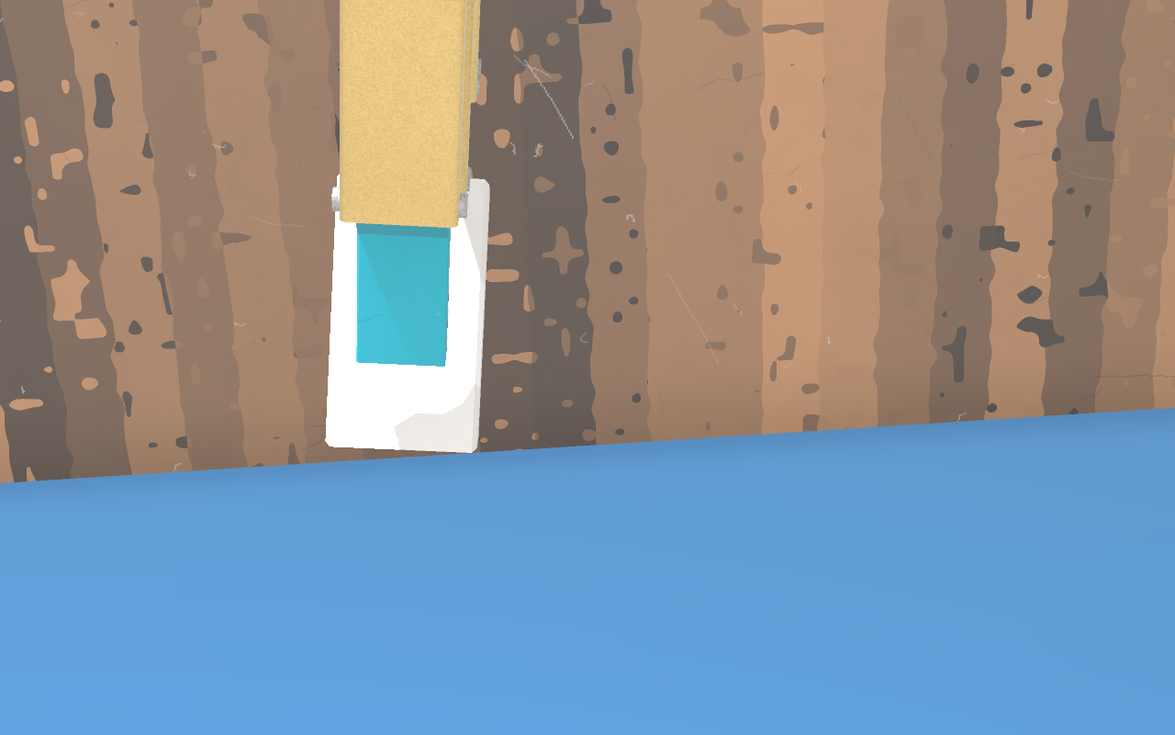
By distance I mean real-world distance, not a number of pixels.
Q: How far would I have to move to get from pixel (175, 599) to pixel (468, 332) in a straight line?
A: 41.3 centimetres.
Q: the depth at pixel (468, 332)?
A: 38.1 centimetres.
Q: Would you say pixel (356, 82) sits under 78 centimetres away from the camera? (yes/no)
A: Yes.
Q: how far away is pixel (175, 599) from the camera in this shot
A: 75.2 centimetres.
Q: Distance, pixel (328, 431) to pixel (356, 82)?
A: 9.0 centimetres.
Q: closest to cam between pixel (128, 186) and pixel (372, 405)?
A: Pixel (372, 405).
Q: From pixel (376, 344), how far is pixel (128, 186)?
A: 49.9 centimetres.
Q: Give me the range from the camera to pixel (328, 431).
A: 38.1 centimetres.
